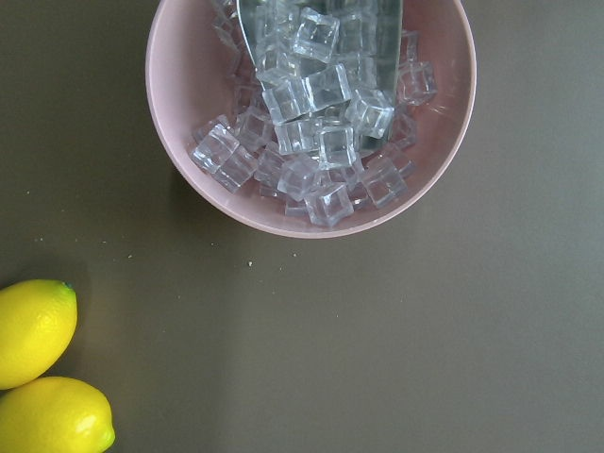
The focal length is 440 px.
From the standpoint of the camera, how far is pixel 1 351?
29.6 cm

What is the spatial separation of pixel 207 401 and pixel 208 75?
10.12 inches

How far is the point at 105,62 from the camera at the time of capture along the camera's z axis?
1.163ft

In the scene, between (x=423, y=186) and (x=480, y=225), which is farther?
(x=480, y=225)

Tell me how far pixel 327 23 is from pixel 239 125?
91mm

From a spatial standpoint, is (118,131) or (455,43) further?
(118,131)

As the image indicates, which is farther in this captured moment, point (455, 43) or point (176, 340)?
point (176, 340)

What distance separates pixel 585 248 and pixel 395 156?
19.5cm

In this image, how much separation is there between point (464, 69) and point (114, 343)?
331 millimetres

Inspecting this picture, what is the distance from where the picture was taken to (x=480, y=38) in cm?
35.8

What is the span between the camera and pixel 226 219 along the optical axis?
0.36m

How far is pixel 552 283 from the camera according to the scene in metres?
0.36

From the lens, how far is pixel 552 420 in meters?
0.36

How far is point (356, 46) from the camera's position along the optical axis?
0.884 feet

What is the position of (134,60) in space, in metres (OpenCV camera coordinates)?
(-0.137, -0.134, 0.355)

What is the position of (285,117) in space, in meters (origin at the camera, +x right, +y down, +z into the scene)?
(-0.011, -0.068, 0.274)

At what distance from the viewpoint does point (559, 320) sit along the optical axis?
0.36m

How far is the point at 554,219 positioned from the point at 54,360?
40.7cm

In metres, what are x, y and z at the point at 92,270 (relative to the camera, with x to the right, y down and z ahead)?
(-0.172, 0.037, 0.356)

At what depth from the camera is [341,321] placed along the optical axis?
0.36 meters

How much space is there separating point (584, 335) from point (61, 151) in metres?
0.46
